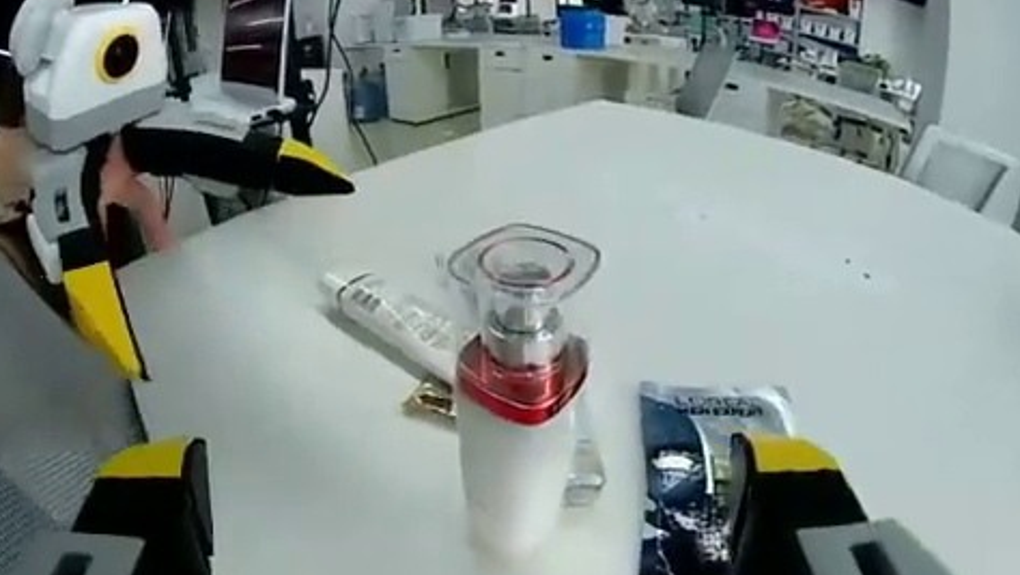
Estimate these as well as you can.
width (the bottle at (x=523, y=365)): 0.04 m
